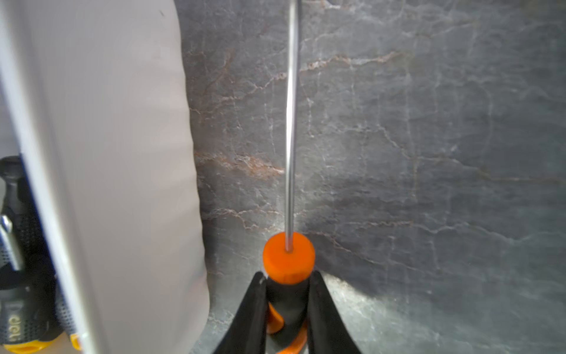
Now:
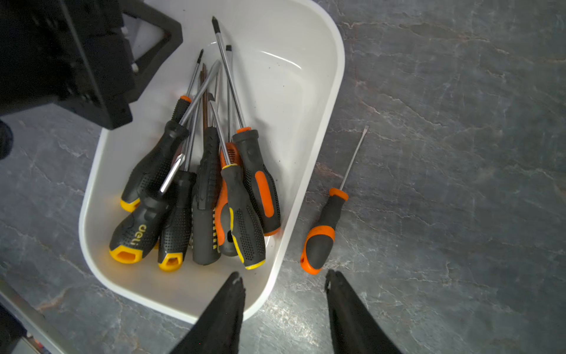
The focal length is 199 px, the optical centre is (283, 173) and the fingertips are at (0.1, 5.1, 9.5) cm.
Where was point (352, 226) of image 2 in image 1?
[328, 260]
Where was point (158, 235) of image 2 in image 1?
[54, 315]
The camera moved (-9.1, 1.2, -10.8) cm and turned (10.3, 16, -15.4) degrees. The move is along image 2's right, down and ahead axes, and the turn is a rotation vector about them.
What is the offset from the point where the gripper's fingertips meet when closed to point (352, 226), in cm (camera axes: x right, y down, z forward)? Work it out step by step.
In image 1: (328, 260)
Lens distortion: small
Corrected for the turn = (328, 260) rotated by (-10.3, -16, 15.4) degrees = (242, 308)
Shift in x = 242 − 352 = -110 px
Pixels from centre = 242 − 283 = -41 px
Depth = (focal length × move right − pixels from centre × move ahead) / shift = (199 × (-9.1) − (-41) × (-10.8)) / (-110) = (-1810.9 − 442.8) / (-110) = -2253.7 / (-110) = 20.5 cm
Right of the camera ≈ 7.2 cm
Down from the camera ≈ 5.1 cm
From the fingertips = (right, down, depth) − fingertips = (7.2, 5.1, 20.5) − (0.1, 5.1, 9.5) = (7.1, 0.0, 11.0) cm
Would closing now pinch that exact spot? no
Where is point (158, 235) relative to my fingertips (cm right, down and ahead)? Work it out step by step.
In image 1: (54, 315)
Lens distortion: small
Corrected for the turn = (54, 315) rotated by (-10.3, -16, 15.4) degrees = (-313, 362)
Shift in x = -313 − 158 = -471 px
Pixels from centre = -313 − 283 = -596 px
Depth = (focal length × move right − pixels from centre × move ahead) / shift = (199 × (-9.1) − (-596) × (-10.8)) / (-471) = (-1810.9 − 6436.8) / (-471) = -8247.7 / (-471) = 17.5 cm
Right of the camera ≈ -11.0 cm
Down from the camera ≈ 5.2 cm
From the fingertips = (right, down, depth) − fingertips = (-11.0, 5.2, 17.5) − (0.1, 5.1, 9.5) = (-11.1, 0.1, 8.0) cm
Would closing now pinch that exact spot? no
